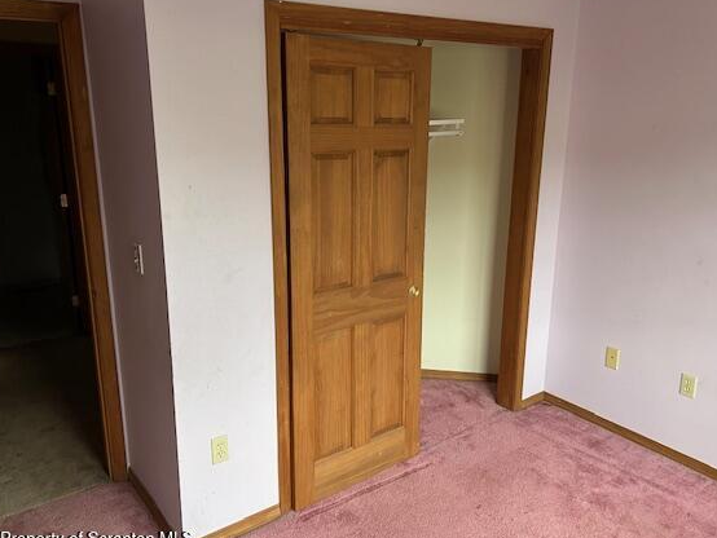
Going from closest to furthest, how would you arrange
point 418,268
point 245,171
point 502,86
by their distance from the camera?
point 245,171, point 418,268, point 502,86

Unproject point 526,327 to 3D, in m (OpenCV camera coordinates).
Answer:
(0.91, 0.32, 3.23)

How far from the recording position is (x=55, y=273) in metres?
5.51

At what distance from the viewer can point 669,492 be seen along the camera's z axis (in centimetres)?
264

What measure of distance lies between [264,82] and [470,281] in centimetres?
201

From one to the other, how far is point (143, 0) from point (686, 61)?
7.36 feet

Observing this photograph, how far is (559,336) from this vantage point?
3313 mm

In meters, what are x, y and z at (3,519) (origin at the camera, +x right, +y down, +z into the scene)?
(-1.45, 1.02, 2.41)

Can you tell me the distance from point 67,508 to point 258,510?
821 millimetres

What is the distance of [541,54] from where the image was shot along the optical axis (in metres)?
2.83

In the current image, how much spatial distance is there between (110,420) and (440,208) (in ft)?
6.91

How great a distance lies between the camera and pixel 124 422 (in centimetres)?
261

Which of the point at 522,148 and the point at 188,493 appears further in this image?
the point at 522,148

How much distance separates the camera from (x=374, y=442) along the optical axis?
8.93 feet

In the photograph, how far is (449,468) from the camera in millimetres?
2782

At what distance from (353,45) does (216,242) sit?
0.91 m

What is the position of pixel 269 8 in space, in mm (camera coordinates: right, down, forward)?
(-296, -871, 1946)

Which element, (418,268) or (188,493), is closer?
(188,493)

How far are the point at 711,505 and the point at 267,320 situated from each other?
6.71ft

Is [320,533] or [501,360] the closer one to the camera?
[320,533]

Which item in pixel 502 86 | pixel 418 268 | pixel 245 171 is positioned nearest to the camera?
pixel 245 171

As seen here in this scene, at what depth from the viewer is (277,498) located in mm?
2440

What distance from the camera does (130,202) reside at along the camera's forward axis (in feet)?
6.89
